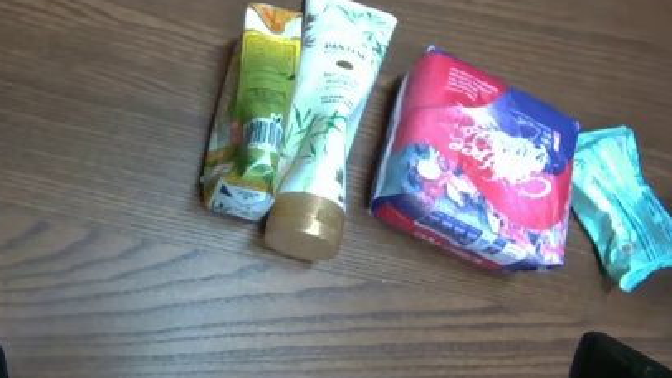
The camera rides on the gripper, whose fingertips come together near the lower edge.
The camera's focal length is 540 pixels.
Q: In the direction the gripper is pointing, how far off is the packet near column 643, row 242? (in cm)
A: 27.6
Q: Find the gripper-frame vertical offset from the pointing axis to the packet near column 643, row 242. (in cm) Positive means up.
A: -15.9
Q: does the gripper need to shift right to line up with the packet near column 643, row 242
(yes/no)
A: Yes
